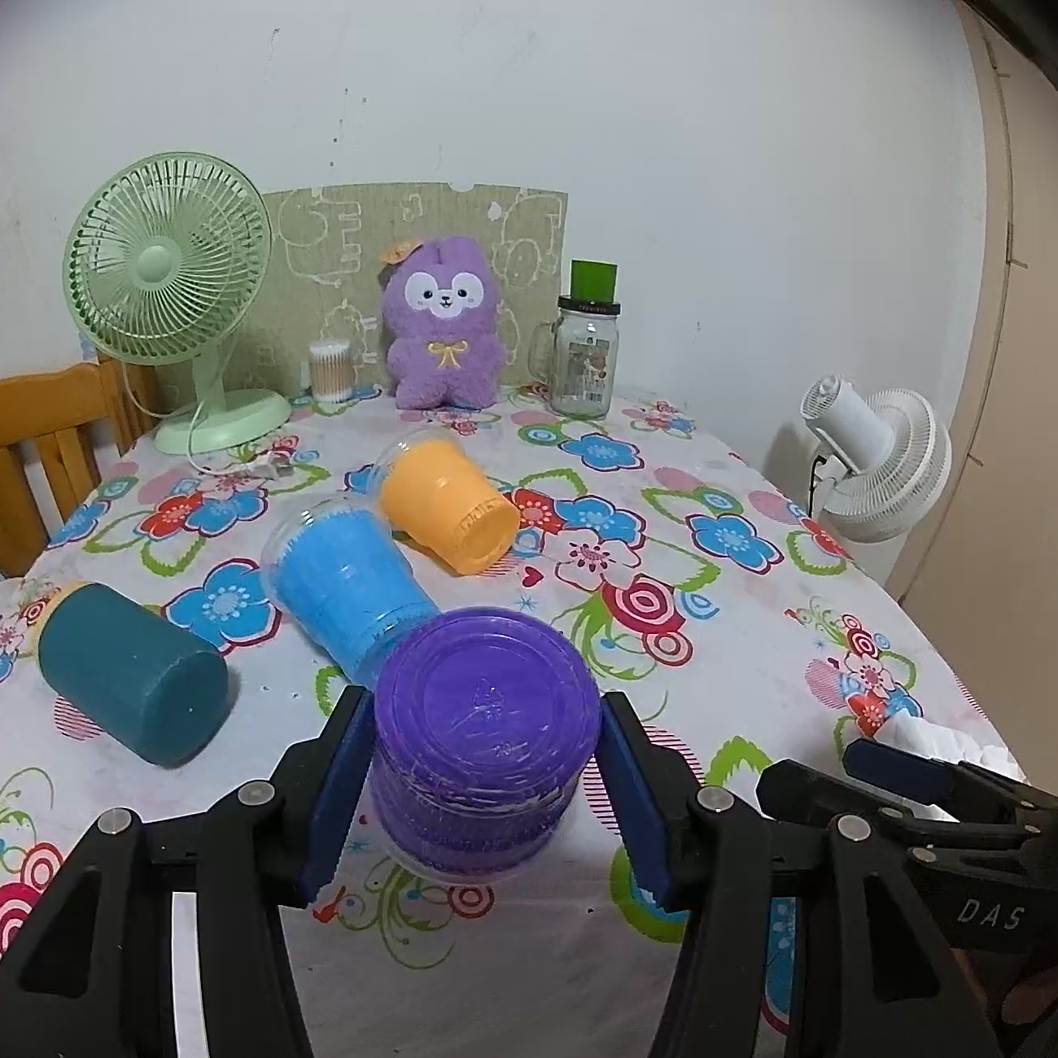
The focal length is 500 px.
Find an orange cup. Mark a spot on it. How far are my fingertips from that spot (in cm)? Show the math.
Where the fingertips would meet: at (477, 698), depth ≈ 13.1 cm
Orange cup: at (451, 513), depth ≈ 29.0 cm
Ahead = object depth − fingertip depth = 29.0 − 13.1 = 15.9 cm
Right of the fingertips ≈ -1.6 cm
Down from the fingertips ≈ -6.6 cm
Total distance = √(ahead² + right² + down²) = √(15.9² + (-1.6)² + (-6.6)²) = 17.3 cm
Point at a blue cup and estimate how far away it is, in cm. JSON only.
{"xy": [345, 591], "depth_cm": 21.7}
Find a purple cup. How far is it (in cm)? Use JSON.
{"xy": [487, 737], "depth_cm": 10.4}
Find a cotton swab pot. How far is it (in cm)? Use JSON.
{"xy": [330, 371], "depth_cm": 57.2}
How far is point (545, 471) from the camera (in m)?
0.441
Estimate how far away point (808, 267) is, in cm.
59.9
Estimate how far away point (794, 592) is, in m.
0.310
